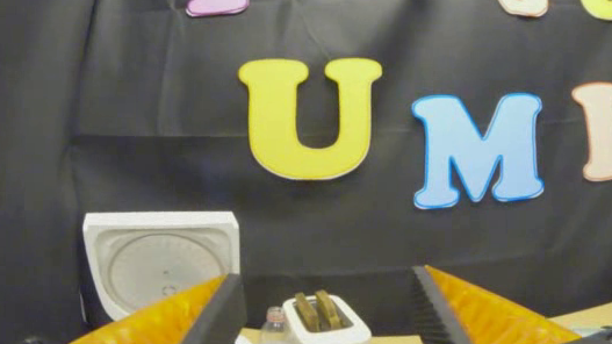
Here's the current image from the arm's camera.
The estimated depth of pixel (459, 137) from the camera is 865 mm.
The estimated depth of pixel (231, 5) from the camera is 930 mm.
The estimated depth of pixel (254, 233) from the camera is 936 mm.
